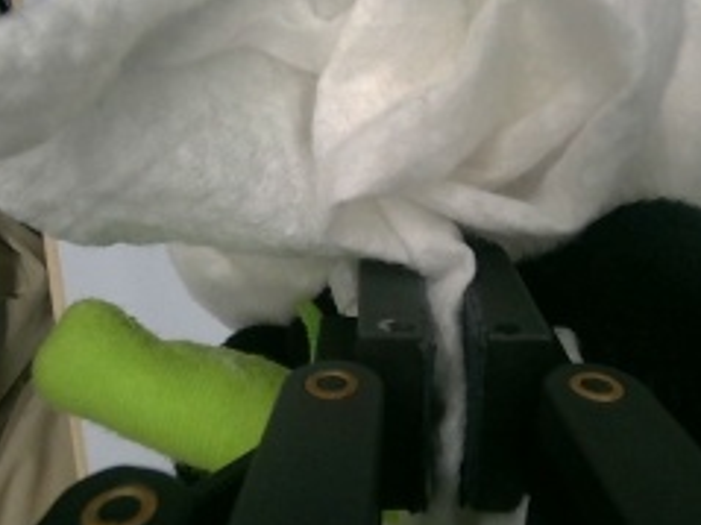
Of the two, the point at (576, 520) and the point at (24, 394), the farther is the point at (24, 394).
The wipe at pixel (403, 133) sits eighty-nine millimetres from the camera.
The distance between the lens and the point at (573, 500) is sixty-three millimetres.
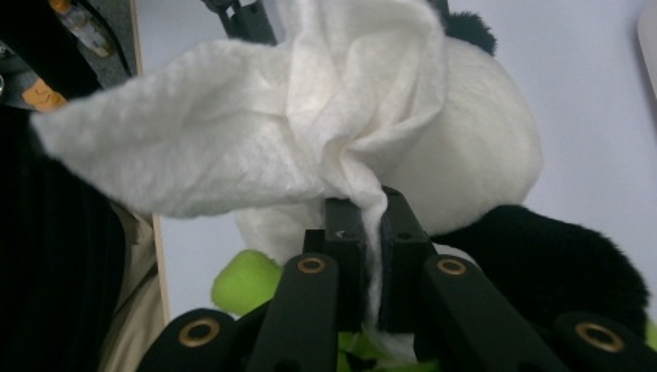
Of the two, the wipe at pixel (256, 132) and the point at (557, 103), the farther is the point at (557, 103).
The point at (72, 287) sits two hundred eighty-eight millimetres from the camera.
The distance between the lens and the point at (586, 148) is two hundred twenty-four millimetres.
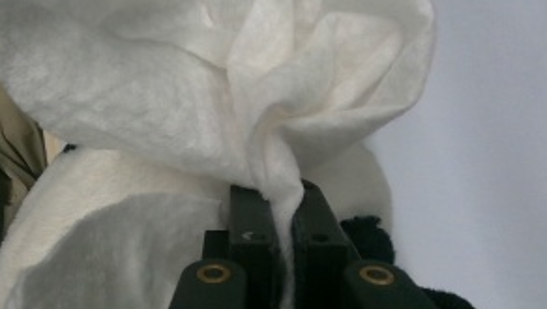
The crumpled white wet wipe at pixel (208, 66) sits one hundred twenty-two millimetres from the camera.
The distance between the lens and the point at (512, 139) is two hundred seventy-seven millimetres.
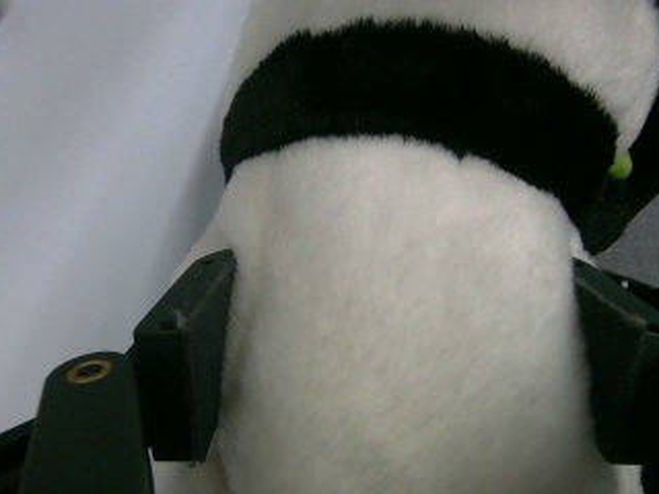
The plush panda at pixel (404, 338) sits seventy-seven millimetres from the camera.
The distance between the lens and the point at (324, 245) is eighty-three millimetres.
